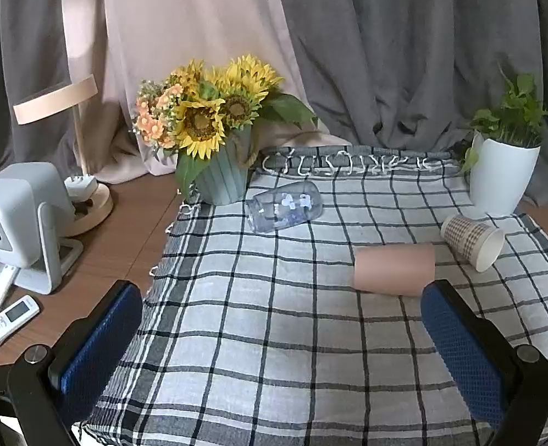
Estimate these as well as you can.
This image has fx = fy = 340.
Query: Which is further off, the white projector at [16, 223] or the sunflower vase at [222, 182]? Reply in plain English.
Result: The sunflower vase, by depth.
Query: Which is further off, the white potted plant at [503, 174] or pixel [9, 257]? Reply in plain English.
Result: The white potted plant at [503, 174], by depth.
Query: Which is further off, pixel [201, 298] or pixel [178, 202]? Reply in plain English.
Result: Pixel [178, 202], by depth.
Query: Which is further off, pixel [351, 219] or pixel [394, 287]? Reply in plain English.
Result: Pixel [351, 219], by depth.
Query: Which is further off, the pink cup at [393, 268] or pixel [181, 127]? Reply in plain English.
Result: Pixel [181, 127], by depth.
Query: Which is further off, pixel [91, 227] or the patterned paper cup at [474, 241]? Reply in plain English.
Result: Pixel [91, 227], by depth.
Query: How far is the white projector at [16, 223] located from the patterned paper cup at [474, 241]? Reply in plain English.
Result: It comes to 26.5 inches.
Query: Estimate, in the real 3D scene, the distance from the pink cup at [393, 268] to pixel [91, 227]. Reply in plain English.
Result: Just about 22.4 inches.
